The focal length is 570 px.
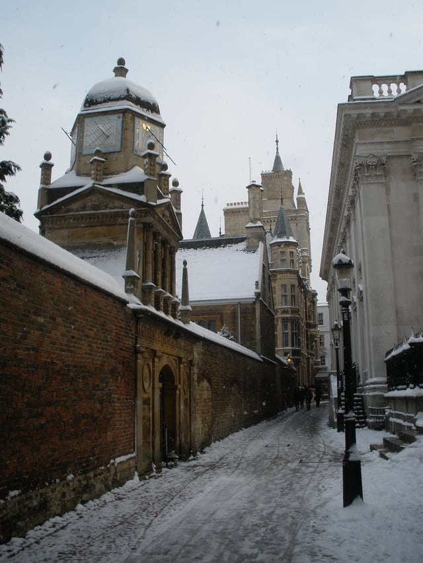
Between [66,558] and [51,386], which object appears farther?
[51,386]

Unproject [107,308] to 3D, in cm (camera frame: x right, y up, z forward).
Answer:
(-200, -52, 1105)

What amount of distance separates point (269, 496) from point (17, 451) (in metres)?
4.48

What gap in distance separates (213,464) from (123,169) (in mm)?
9388

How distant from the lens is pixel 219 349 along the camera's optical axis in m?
21.9

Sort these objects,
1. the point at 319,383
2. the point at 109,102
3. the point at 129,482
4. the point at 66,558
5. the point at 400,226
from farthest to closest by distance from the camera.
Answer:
the point at 319,383 → the point at 400,226 → the point at 109,102 → the point at 129,482 → the point at 66,558

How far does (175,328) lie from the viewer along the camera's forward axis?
50.6 feet

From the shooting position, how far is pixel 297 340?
5838 centimetres

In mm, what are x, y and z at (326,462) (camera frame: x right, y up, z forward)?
(2747, -4338, 13758)

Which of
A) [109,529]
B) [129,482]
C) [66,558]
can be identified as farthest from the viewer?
[129,482]

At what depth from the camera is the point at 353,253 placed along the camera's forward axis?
27.5 m

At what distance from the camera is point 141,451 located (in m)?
12.6

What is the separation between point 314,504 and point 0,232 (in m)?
6.17

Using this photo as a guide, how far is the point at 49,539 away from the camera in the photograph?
7.36 m

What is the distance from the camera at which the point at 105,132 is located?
1875 cm

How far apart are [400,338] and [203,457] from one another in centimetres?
957

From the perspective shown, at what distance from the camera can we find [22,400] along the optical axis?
7.71 m

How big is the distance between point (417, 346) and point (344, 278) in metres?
4.63

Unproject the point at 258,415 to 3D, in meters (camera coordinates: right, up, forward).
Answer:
(2.59, -7.35, 31.45)

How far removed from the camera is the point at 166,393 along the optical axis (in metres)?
16.1

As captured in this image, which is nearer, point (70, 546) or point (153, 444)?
point (70, 546)

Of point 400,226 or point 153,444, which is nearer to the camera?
point 153,444

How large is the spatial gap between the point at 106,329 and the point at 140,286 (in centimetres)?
419
